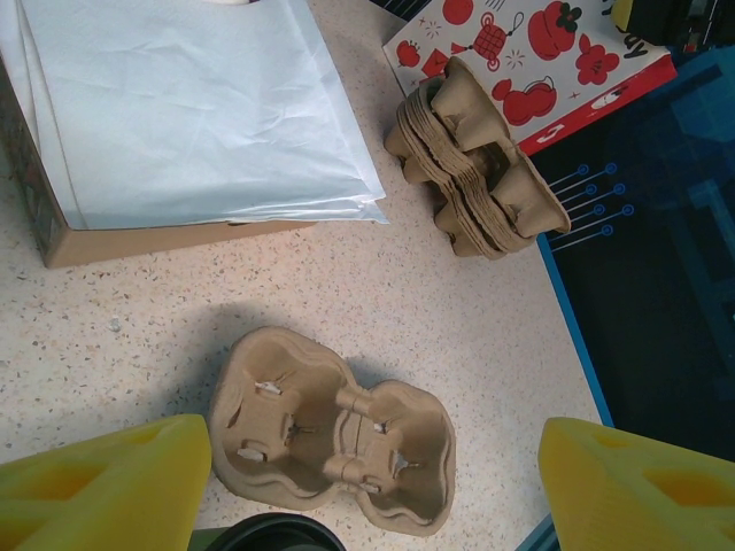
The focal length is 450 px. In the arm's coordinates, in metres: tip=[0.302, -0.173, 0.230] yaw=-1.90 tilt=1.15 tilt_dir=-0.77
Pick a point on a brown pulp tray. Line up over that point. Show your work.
Brown pulp tray: pixel (300, 435)
Going straight down, the gripper lands at: (93, 482)
Offset right in the image ≈ 0.122 m
Offset up in the image ≈ 0.036 m
Image right, in the arm's axes = (cos(yaw), sin(yaw)) = (cos(-1.90), sin(-1.90)) = (-0.323, -0.946)
Image up, in the arm's axes = (-sin(yaw), cos(yaw)) = (0.946, -0.323)
Move = offset right · image right + offset up · image up = 0.122 · (-0.323, -0.946) + 0.036 · (0.946, -0.323) = (-0.005, -0.127) m
Goal = tip + move = (0.302, -0.173) + (-0.005, -0.127) = (0.297, -0.300) m
Distance to move = √((-0.005)² + (-0.127)²) = 0.127 m
Lined up to begin with (within 0.02 m)? 0.127 ≥ 0.02, so no
